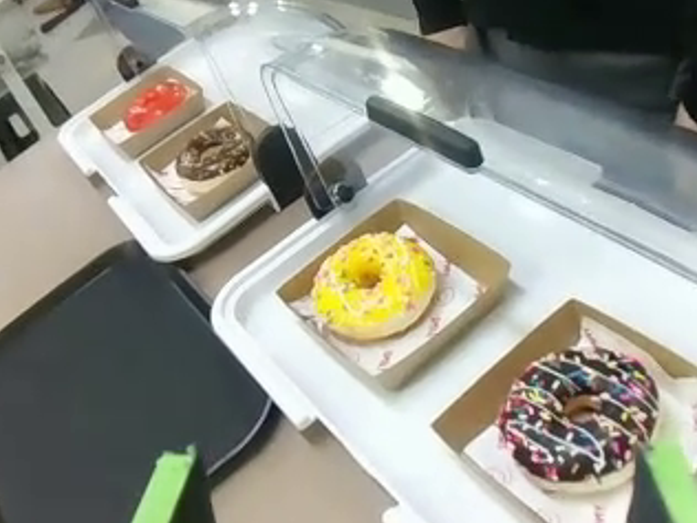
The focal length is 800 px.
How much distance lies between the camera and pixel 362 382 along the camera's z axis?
21.69 inches

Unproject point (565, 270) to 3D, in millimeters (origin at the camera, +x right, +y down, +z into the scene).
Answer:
(150, 7, 544)

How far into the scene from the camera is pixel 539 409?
0.437 meters

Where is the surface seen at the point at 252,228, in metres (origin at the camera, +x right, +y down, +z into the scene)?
(-0.094, -0.032, 0.779)

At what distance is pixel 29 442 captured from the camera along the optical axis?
692 millimetres

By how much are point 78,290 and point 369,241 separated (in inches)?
15.86

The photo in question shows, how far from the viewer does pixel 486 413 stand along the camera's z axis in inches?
18.71

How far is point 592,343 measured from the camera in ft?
1.578

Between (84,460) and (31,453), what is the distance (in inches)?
2.83

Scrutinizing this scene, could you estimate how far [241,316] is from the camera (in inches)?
25.21

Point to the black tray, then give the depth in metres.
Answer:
[102,391], 0.706 metres

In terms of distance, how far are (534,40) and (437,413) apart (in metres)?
0.320

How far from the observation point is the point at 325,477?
0.519 m

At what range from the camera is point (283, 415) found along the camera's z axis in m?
0.573
